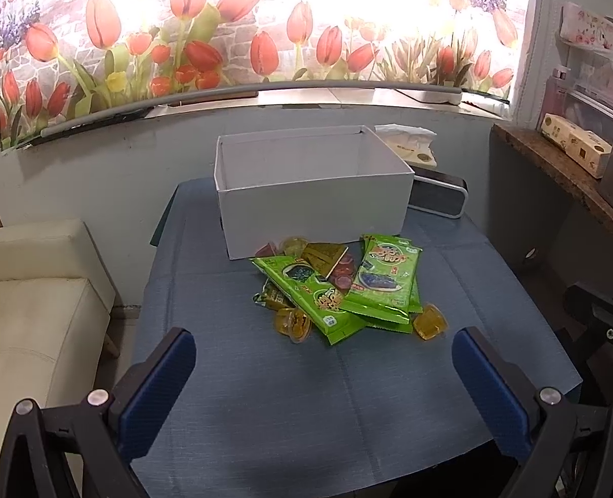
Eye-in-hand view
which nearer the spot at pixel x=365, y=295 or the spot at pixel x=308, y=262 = spot at pixel x=365, y=295
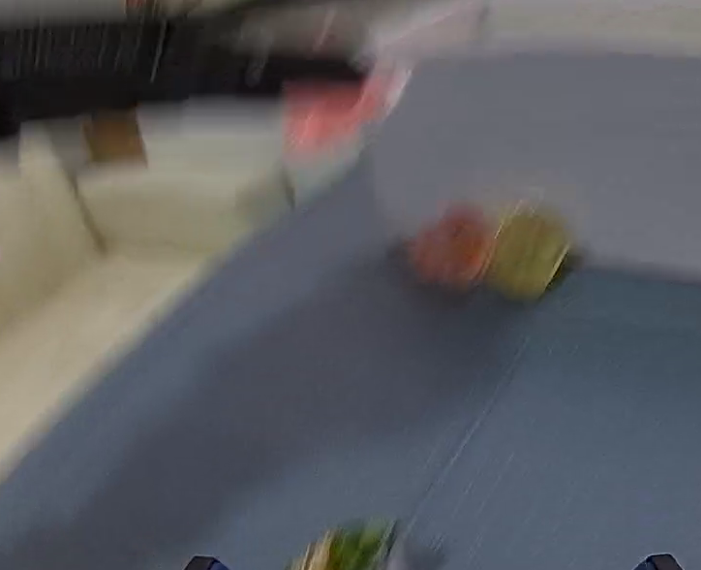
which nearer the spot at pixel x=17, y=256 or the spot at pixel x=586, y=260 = spot at pixel x=586, y=260
